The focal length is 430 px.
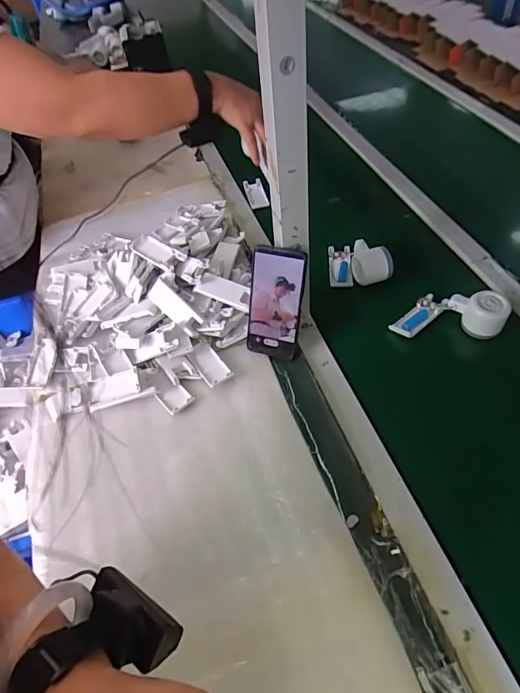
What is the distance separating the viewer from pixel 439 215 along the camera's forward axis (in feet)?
2.743

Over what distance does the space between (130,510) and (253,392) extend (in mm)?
223

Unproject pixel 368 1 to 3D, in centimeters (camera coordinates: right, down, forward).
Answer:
(41.6, -132.7, 164.5)

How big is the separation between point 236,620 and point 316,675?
9.2cm

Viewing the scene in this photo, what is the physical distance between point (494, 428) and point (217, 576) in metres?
0.536

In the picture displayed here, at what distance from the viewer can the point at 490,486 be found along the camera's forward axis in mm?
755

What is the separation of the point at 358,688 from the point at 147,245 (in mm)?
631

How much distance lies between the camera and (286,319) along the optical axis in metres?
0.621

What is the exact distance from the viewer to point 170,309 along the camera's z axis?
2.141 ft

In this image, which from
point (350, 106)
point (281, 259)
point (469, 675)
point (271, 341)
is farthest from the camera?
point (350, 106)

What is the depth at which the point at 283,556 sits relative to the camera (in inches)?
18.83

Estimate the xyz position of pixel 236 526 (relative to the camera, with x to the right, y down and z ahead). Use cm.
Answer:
(-2.8, 21.1, 50.0)

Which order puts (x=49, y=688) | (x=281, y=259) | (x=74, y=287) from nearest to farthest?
(x=49, y=688) < (x=281, y=259) < (x=74, y=287)

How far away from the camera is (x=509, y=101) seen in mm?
1150

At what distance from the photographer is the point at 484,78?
1237mm

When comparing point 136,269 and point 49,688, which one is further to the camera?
point 136,269

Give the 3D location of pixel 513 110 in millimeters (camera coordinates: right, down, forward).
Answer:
(668, -623, 1126)

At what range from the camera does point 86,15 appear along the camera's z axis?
4.965ft

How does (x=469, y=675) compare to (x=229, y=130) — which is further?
(x=229, y=130)

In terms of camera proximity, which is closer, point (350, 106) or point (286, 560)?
point (286, 560)

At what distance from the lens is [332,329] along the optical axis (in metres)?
0.730

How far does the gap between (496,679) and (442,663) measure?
48 mm

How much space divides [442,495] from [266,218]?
0.650 m
